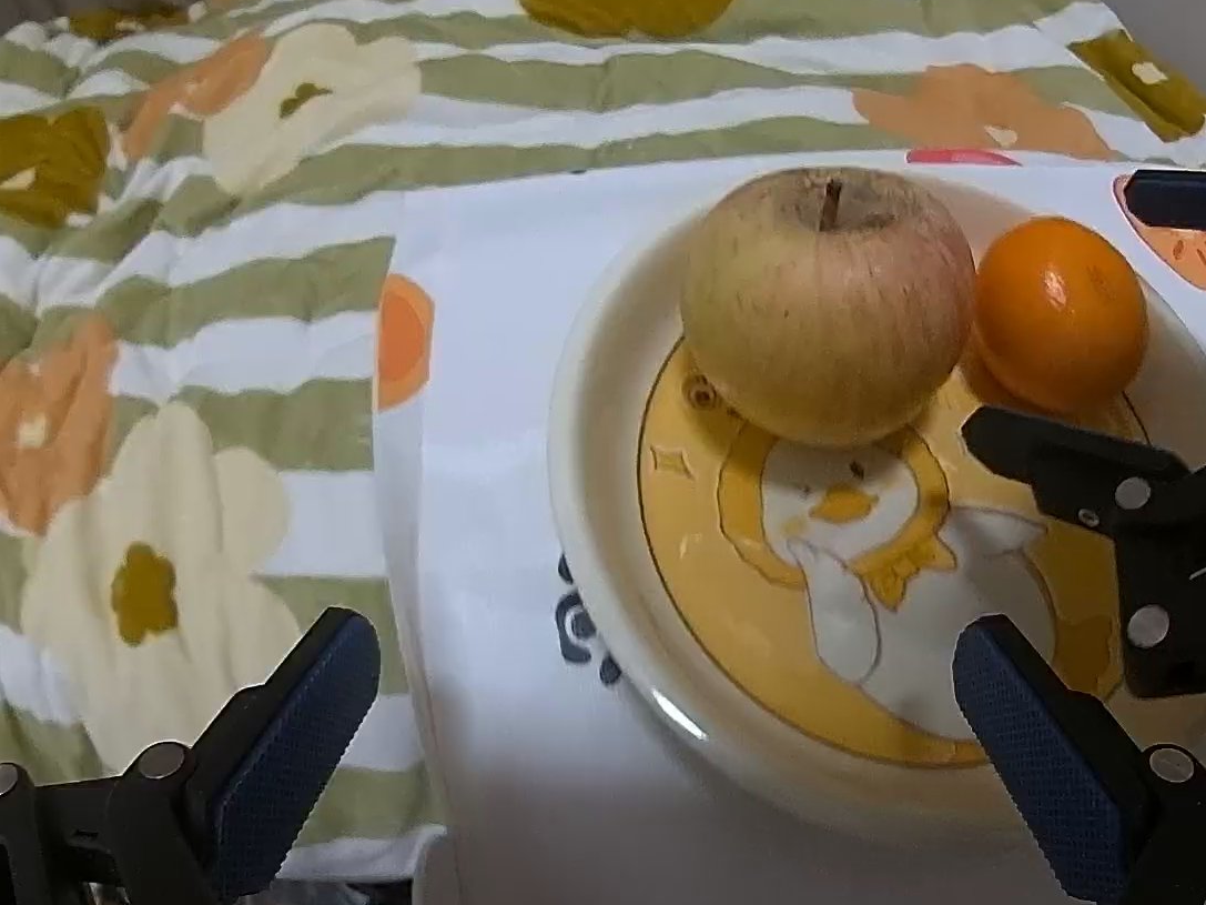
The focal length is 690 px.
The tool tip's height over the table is 3.3 cm.
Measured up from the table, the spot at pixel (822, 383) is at 4.8 cm.
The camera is 16.2 cm above the table.
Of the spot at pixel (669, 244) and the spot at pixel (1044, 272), the spot at pixel (669, 244) is lower.
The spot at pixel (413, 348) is 0.0 cm above the table.
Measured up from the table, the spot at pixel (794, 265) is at 6.4 cm.
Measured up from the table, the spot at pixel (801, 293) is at 6.2 cm.
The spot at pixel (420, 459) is 0.0 cm above the table.
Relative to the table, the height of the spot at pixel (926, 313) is 6.1 cm.
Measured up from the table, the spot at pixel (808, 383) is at 4.8 cm.
